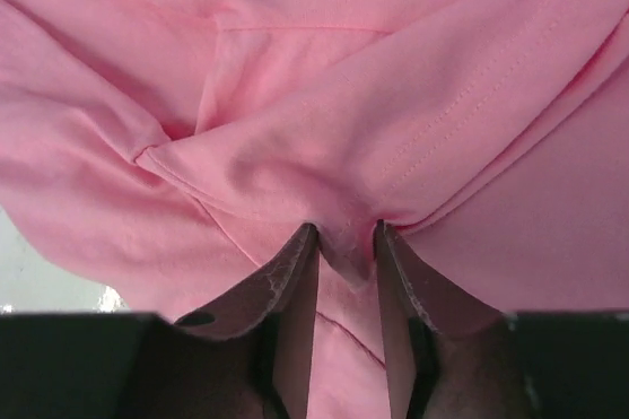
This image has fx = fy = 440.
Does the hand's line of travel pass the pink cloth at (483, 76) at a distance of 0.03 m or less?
no
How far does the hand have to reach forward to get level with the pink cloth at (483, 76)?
0.033 m
